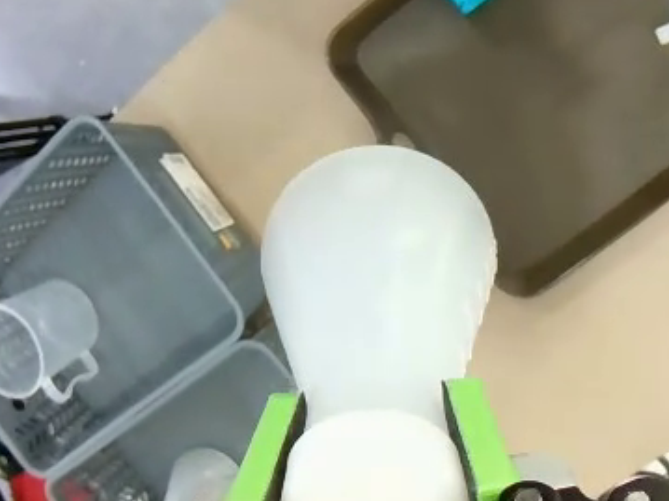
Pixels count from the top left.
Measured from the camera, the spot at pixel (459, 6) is 55.0 cm away.
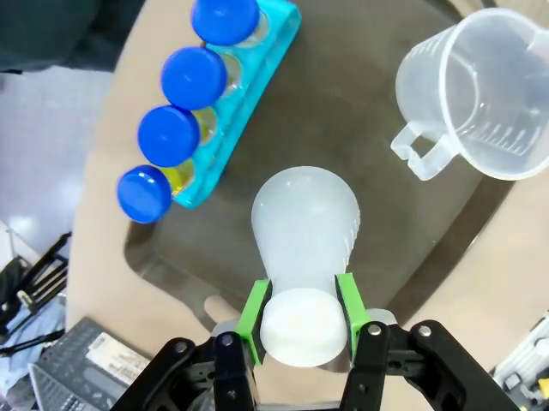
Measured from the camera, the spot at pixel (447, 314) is 30.7 cm away.
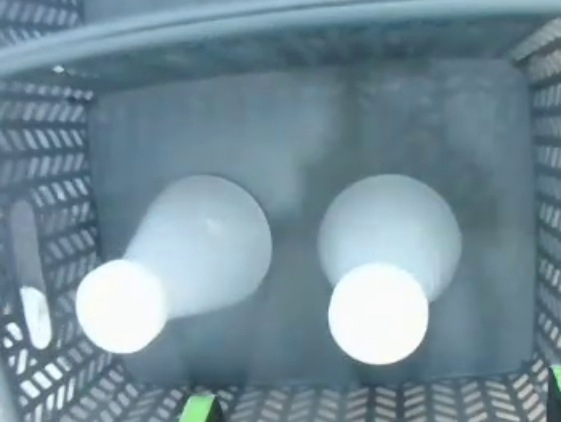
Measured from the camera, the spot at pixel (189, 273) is 27.3 cm away.
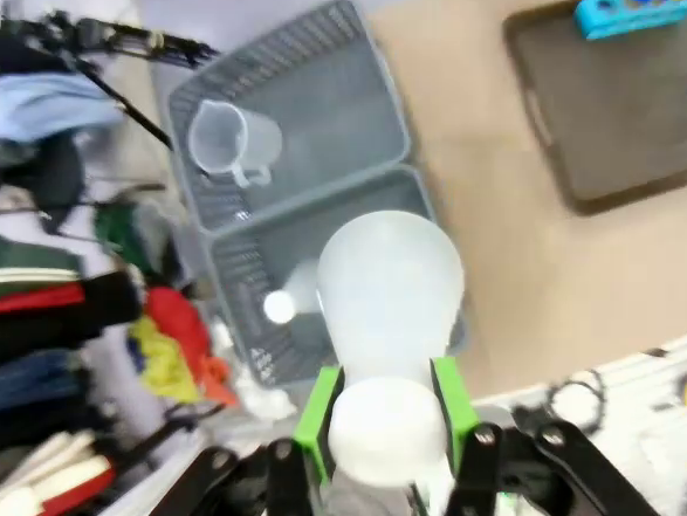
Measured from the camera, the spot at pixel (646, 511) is 6.0 cm away.
